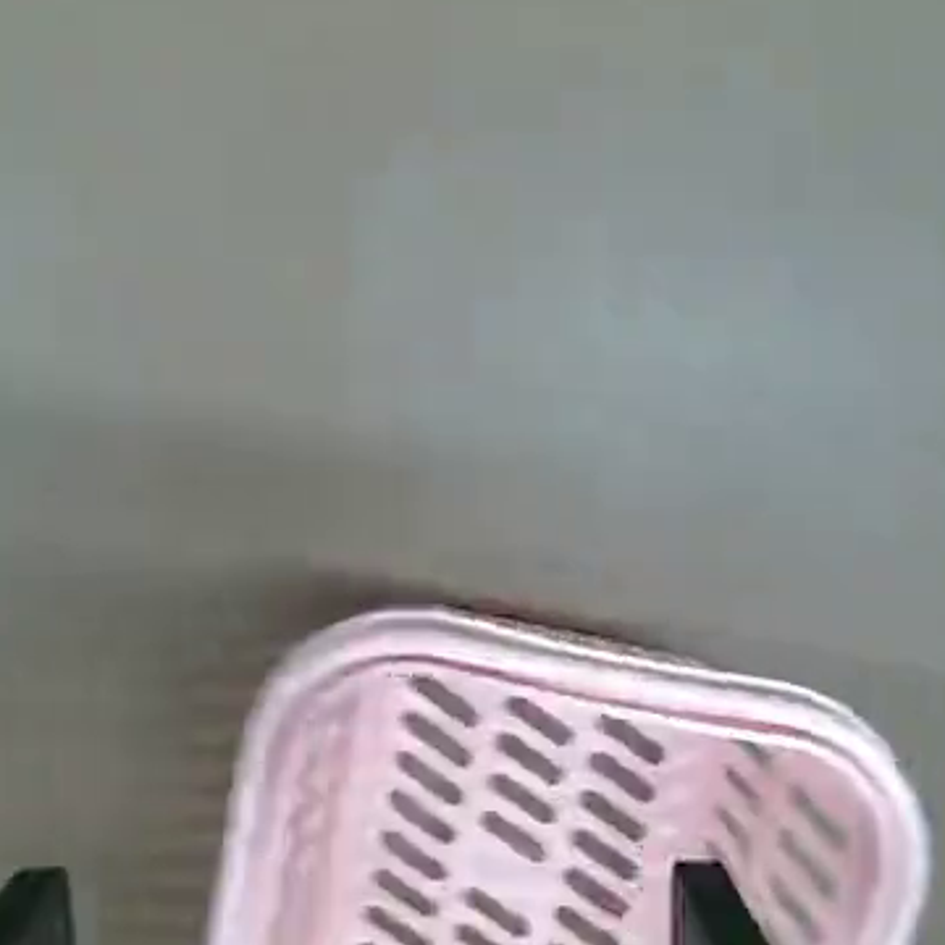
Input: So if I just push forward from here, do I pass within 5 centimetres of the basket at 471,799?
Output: nope
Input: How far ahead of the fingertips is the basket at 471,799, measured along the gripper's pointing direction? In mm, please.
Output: roughly 281 millimetres
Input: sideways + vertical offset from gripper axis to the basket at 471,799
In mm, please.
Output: right by 22 millimetres; down by 104 millimetres
